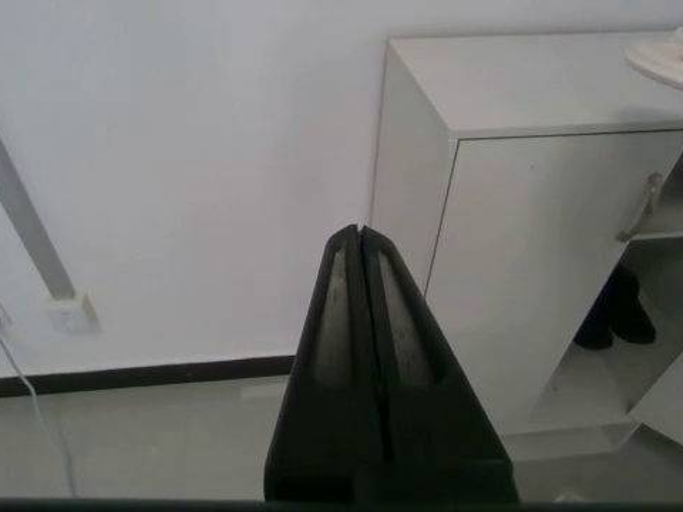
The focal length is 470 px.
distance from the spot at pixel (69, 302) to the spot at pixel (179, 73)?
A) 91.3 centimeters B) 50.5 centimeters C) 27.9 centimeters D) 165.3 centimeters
B
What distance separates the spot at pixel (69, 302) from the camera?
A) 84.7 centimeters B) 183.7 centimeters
A
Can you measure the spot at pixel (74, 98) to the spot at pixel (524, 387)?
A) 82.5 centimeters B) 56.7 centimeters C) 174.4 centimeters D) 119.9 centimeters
A
